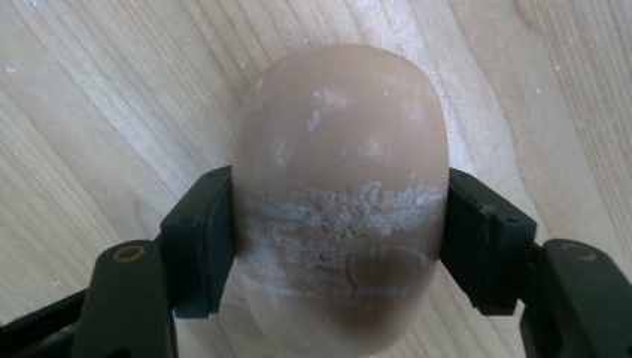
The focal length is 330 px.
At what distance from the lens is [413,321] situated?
88 millimetres

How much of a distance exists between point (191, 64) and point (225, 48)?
11 millimetres

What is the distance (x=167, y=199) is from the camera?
4.14 inches

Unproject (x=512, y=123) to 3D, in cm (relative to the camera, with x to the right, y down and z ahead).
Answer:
(6.0, -1.7, 9.8)

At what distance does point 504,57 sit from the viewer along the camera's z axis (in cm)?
9.3

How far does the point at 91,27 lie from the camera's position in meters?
0.091

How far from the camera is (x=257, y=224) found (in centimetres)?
7.9

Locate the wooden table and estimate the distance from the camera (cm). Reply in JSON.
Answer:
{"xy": [90, 90], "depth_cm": 9.6}

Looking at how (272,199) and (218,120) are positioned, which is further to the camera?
(218,120)

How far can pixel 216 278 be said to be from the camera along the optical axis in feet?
0.245

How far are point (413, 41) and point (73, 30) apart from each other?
0.317 ft

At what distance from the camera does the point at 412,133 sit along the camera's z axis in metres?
0.072

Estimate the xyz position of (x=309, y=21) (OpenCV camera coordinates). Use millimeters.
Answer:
(-2, -44, 91)

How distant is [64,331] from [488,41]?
12.2 centimetres

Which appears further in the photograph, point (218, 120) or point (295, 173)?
point (218, 120)

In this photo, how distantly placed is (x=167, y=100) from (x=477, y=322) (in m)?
0.132

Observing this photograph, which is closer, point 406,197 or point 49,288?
point 406,197

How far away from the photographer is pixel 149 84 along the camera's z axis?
95 mm
